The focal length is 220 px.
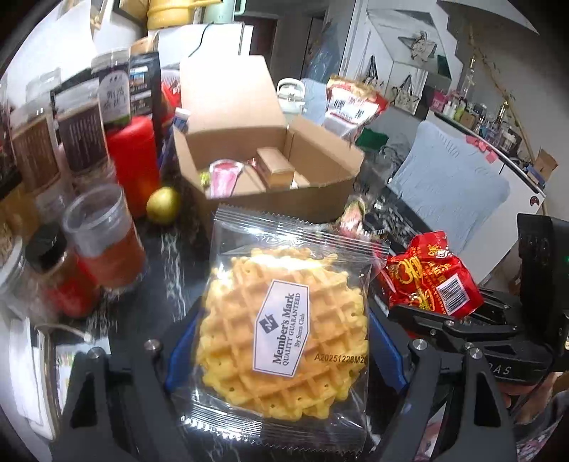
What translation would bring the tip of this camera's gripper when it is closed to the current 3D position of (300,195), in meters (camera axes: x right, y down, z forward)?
(0.022, -0.094, 0.154)

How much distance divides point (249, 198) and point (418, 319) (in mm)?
212

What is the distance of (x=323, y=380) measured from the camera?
0.08 metres

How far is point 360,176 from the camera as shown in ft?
1.13

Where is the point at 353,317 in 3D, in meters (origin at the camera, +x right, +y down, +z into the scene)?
(0.032, 0.036, 0.093)

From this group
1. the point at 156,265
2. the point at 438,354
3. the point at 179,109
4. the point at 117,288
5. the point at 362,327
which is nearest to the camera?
the point at 438,354

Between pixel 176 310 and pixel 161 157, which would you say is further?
pixel 161 157

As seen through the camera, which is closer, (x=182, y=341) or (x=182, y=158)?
(x=182, y=341)

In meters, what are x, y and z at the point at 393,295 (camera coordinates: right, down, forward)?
(0.085, 0.043, 0.150)

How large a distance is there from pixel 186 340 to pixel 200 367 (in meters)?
0.01

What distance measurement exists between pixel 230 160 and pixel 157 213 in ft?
0.76

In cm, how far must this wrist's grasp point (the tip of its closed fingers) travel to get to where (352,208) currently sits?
15.9

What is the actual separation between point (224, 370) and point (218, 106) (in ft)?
1.56

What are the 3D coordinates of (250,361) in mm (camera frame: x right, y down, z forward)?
(-13, 48, 76)

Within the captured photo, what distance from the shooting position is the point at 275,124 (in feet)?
1.46

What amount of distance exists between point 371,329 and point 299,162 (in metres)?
0.42

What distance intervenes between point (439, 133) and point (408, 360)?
908 mm

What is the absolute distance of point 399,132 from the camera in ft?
6.33

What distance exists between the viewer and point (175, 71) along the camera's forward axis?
16.24 inches

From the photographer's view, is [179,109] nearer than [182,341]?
No

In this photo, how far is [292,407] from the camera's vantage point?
0.227ft

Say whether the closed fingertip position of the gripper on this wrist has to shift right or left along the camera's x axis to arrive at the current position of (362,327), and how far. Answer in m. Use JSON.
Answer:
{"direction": "right", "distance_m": 0.036}

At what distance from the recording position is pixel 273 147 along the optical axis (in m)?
0.48

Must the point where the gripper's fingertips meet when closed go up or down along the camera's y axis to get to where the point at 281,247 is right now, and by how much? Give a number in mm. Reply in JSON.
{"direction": "up", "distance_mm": 31}

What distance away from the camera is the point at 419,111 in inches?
78.82

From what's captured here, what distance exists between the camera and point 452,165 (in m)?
0.59

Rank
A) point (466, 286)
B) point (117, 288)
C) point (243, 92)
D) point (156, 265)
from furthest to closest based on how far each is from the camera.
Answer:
point (243, 92)
point (156, 265)
point (117, 288)
point (466, 286)
